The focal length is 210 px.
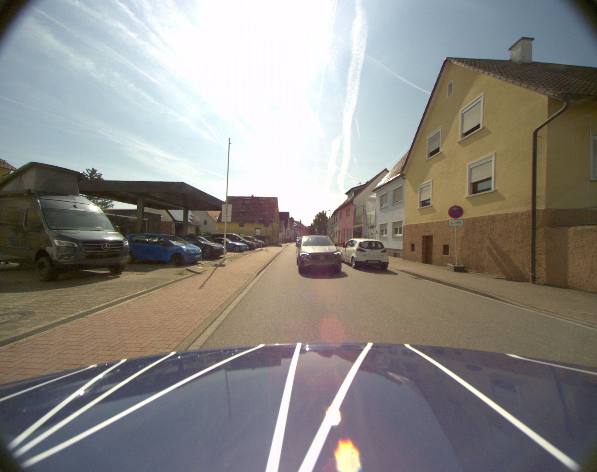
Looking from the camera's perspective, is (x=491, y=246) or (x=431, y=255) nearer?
(x=491, y=246)

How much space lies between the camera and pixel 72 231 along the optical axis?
6.80 metres

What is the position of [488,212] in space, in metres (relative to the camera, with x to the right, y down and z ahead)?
(7.46, -1.01, 8.27)

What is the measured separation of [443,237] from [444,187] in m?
2.54

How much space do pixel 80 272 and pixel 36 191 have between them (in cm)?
366

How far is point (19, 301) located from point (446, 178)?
15.7 m

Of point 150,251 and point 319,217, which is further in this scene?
point 319,217

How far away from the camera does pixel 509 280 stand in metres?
7.45

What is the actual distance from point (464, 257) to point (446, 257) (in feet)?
3.96

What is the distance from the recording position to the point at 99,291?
5.85m

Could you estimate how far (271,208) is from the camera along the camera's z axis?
38.3 m

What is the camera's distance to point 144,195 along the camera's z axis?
1299 cm

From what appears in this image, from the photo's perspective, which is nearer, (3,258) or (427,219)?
(3,258)

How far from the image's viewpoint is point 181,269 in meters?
9.93

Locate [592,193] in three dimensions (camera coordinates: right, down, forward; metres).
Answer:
(8.92, -1.35, 6.39)

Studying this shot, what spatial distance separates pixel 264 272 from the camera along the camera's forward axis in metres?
9.88

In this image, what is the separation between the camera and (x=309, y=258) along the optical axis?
9.24 m

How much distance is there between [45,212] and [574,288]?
15.4 meters

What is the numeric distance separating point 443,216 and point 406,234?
11.5 ft

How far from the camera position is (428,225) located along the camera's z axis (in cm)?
1197

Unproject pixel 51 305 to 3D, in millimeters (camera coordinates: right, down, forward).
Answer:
(-5570, 1501, 4700)

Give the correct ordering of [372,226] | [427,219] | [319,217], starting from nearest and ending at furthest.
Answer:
[427,219]
[372,226]
[319,217]

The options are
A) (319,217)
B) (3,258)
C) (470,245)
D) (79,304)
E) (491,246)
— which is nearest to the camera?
(79,304)
